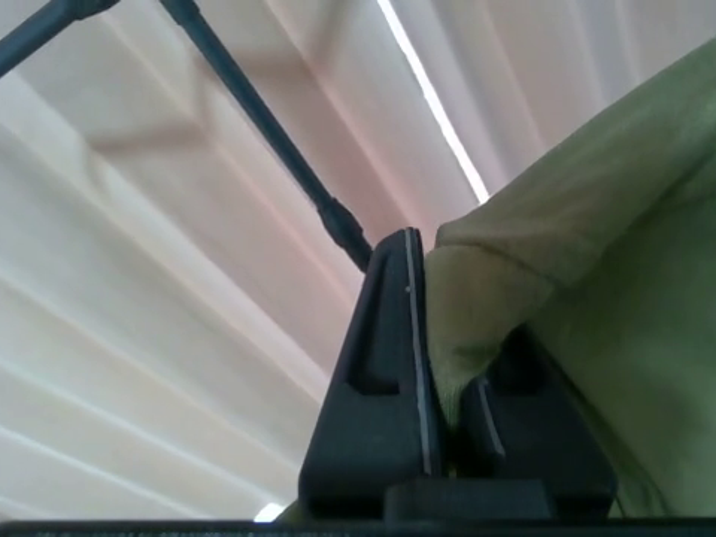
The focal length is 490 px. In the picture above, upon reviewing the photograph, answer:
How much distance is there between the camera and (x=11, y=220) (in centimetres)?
70.6

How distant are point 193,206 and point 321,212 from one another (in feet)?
0.84

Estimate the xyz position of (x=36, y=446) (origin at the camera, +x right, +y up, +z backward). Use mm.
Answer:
(-661, -368, -1059)

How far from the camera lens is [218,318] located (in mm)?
888

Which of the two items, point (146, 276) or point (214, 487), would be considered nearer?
point (146, 276)

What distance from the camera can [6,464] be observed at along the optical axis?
3.587 feet

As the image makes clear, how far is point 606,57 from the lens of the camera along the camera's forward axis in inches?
25.51

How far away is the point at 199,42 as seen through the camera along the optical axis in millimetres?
418

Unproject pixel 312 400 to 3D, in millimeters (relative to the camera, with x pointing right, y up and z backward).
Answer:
(-94, -278, -1048)

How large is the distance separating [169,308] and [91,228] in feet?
0.58

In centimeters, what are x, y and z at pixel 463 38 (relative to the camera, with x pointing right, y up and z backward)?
(13.4, 29.4, -62.0)

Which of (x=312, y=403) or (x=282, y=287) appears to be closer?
(x=282, y=287)

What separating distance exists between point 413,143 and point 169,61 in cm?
32.8

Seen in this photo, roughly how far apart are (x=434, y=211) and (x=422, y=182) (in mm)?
61

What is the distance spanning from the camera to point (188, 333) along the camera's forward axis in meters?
0.88

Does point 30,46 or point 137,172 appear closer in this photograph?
point 30,46

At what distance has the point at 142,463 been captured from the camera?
3.668ft

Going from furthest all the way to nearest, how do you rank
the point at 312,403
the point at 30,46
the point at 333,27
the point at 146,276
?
the point at 312,403 > the point at 146,276 > the point at 333,27 > the point at 30,46

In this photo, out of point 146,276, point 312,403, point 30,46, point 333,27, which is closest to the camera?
point 30,46

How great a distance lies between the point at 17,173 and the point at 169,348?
1.156ft

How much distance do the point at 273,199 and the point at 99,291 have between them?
31.2cm

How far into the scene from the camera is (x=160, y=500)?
1.23m

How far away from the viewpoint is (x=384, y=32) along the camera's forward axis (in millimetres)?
597
